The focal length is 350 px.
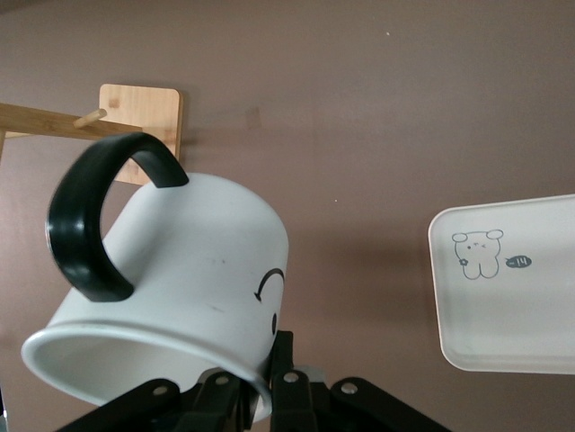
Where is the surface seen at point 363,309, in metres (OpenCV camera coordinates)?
(0.105, 0.129, 0.502)

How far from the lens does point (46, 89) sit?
2.100 ft

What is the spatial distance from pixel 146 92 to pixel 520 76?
1.739ft

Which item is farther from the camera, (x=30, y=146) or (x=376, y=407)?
(x=30, y=146)

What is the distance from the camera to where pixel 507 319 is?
0.44 meters

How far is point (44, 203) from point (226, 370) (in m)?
0.73

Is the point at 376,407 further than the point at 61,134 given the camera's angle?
No

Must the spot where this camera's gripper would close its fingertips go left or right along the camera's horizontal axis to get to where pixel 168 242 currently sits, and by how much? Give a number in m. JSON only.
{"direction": "left", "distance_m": 0.033}

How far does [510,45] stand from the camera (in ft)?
1.34

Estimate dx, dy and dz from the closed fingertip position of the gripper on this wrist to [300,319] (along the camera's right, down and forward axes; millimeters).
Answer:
(26, 91, 371)

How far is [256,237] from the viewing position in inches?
5.68

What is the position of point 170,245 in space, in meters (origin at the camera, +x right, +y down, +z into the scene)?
(-0.042, 0.009, 0.123)

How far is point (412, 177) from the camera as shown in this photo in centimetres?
46.0

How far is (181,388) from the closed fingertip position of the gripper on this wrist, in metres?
0.04

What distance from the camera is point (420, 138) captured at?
0.45 m

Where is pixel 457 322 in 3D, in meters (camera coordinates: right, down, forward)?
(0.223, 0.136, 0.460)

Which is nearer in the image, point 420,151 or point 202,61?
point 420,151

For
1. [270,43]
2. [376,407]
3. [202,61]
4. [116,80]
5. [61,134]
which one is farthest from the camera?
[116,80]

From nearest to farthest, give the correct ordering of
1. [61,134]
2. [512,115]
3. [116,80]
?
1. [512,115]
2. [61,134]
3. [116,80]

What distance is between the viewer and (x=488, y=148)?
42.8 centimetres

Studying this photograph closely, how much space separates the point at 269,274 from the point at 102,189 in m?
0.07

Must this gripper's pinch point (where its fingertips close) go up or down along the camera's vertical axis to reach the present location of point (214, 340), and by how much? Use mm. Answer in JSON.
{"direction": "up", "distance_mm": 25}

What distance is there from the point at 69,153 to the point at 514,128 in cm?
71.7

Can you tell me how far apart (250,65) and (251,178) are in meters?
0.17

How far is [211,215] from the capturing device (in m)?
0.14

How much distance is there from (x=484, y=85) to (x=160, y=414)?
1.562 ft

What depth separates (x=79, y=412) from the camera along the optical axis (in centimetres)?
72.0
